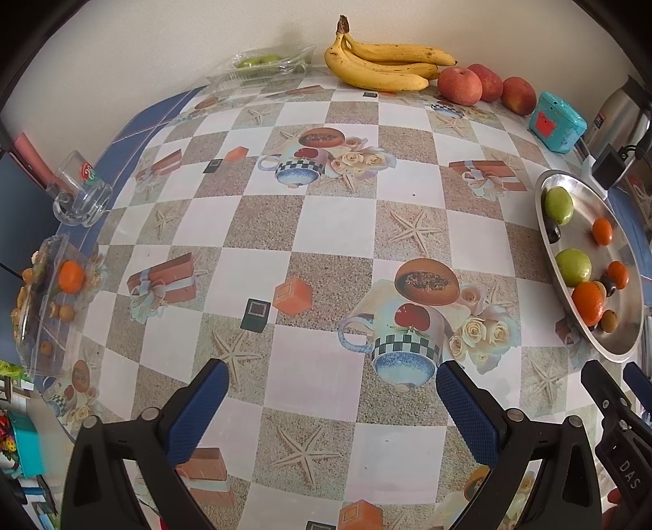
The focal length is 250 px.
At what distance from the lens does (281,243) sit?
0.203 metres

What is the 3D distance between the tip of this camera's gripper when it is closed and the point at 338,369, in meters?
0.040

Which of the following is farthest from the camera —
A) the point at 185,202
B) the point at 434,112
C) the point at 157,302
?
the point at 434,112

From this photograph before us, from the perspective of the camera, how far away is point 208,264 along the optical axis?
202mm

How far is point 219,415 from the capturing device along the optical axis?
0.156 metres

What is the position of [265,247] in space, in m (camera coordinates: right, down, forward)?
(-0.055, -0.033, 0.203)

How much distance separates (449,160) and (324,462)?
0.991 ft

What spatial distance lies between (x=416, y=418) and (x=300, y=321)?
0.108 metres

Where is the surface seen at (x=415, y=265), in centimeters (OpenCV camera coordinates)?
(6.7, -1.7, 18.8)

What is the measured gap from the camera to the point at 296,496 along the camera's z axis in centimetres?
13.1

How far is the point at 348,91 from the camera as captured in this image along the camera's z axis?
0.290 meters

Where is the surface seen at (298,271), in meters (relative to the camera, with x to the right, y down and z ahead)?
(-0.025, -0.012, 0.193)

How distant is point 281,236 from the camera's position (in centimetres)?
20.6

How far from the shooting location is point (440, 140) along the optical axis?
23.7 centimetres

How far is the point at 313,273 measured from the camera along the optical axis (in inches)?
7.53

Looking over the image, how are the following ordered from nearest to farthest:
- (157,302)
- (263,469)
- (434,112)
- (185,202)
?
(263,469) → (157,302) → (185,202) → (434,112)

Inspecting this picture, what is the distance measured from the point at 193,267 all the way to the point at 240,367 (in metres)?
0.102

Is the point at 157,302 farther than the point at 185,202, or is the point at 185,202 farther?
the point at 185,202

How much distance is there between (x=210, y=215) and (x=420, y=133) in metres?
0.252

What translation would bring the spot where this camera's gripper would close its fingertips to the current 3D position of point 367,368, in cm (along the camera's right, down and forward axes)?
(2.5, 2.0, 3.2)

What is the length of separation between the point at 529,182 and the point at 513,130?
5.04 inches

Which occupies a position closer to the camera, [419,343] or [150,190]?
[419,343]

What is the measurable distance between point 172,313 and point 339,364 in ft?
0.490

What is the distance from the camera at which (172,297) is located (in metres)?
0.193

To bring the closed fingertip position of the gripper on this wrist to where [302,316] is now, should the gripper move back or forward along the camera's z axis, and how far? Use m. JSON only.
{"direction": "forward", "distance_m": 0.048}

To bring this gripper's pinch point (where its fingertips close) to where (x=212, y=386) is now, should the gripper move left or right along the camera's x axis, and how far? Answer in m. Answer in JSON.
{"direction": "left", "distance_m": 0.048}
